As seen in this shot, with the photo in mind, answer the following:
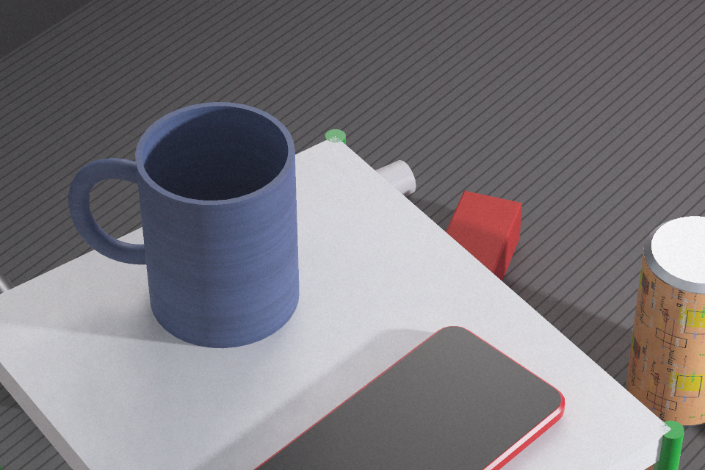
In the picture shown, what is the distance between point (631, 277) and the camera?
1311mm

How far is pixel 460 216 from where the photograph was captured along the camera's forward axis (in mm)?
1305

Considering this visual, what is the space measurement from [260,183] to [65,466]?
1.031 feet

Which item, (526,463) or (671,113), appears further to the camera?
(671,113)

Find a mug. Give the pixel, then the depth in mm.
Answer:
(208, 245), 897 mm

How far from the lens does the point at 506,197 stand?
1371 millimetres

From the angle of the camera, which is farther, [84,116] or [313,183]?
[84,116]

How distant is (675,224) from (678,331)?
64 millimetres

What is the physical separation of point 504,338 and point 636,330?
0.265 metres

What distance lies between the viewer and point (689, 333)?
115.4 centimetres

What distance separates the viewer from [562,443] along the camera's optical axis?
0.897 m

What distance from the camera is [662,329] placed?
45.74 inches

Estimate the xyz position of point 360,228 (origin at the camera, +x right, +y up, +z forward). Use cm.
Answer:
(0.4, 0.3, 100.4)

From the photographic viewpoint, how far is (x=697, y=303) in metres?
1.137

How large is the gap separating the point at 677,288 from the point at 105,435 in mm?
386

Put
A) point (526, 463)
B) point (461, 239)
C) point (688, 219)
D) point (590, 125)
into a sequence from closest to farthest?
point (526, 463), point (688, 219), point (461, 239), point (590, 125)

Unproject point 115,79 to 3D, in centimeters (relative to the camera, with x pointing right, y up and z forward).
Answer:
(-17.7, 11.6, 147.1)

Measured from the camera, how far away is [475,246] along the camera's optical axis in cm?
128.3
